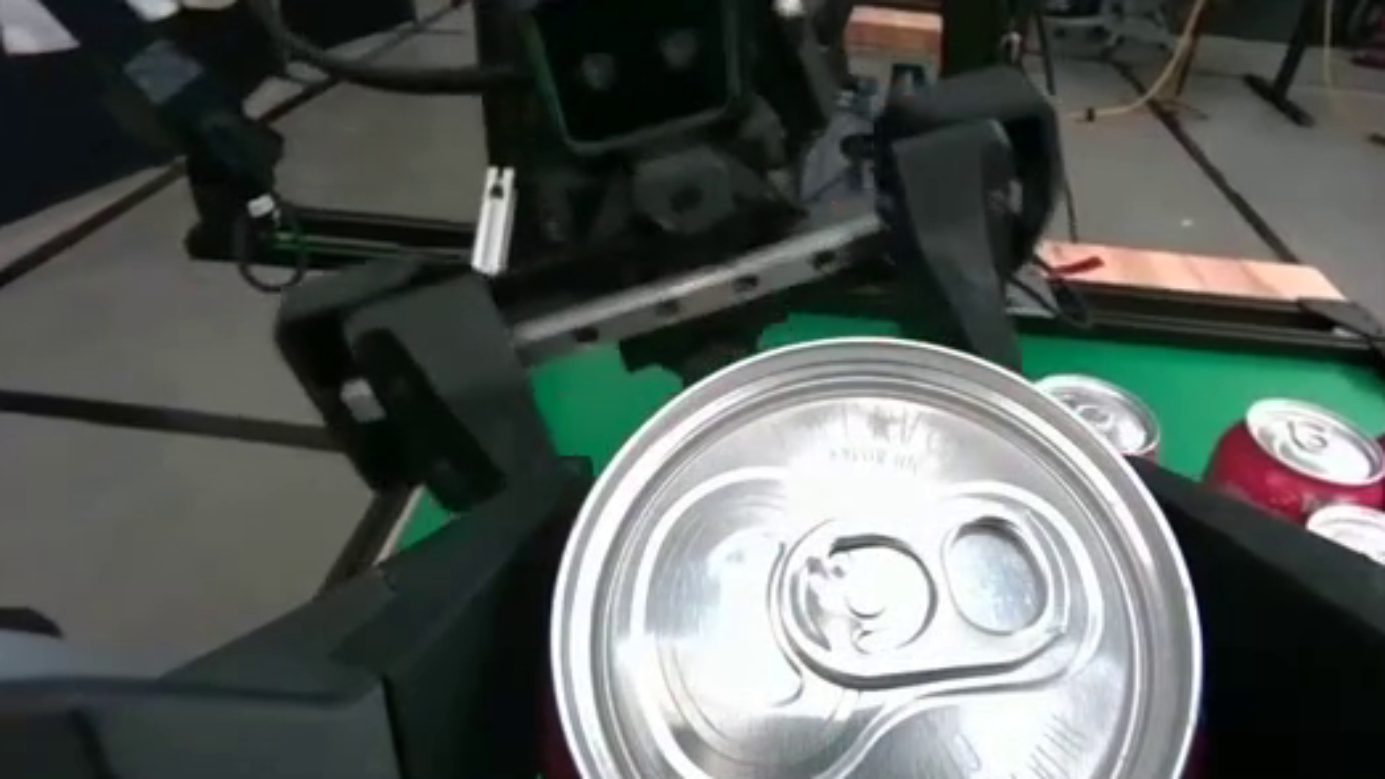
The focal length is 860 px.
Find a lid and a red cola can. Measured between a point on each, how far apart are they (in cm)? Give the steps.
Lid: pixel (880, 634), depth: about 7.5 cm
Red cola can: pixel (1298, 462), depth: about 34.6 cm
Gap across the image: about 20.1 cm
Depth gap = 34.6 - 7.5 = 27.1 cm
Distance = sqrt(gap across the image^2 + depth gap^2) = sqrt(20.1^2 + 27.1^2) = 33.7 cm
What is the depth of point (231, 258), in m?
0.713
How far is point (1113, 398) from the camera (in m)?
0.368
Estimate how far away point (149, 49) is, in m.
0.633
